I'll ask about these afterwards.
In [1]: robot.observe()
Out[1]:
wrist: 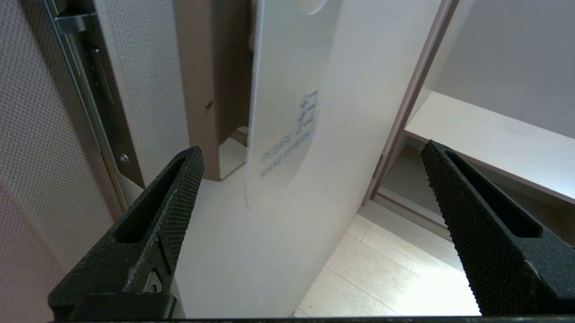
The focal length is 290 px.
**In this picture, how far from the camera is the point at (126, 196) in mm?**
205

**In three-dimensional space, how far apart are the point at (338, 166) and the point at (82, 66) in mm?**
548

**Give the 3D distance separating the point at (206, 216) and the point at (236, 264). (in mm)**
151

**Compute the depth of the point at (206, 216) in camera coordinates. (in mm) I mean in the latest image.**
282

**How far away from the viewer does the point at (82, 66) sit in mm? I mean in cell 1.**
147

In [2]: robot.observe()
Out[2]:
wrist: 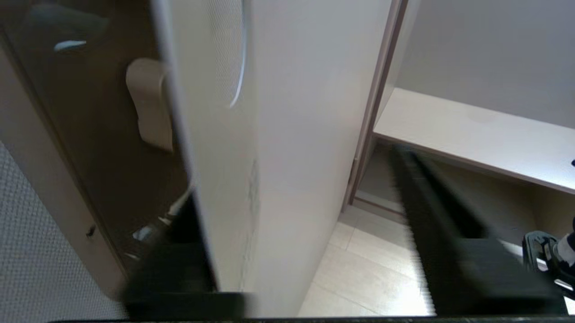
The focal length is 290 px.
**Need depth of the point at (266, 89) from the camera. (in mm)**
271

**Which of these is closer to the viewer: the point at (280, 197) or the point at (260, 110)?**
point at (260, 110)

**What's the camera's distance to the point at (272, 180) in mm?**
367

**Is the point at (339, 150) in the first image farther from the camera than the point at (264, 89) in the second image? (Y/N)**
Y.

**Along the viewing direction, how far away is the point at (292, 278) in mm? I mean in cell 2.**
695

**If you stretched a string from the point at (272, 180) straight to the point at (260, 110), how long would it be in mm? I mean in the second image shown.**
118

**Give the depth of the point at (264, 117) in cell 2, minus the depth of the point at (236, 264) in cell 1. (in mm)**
-117

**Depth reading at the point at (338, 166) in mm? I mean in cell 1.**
648

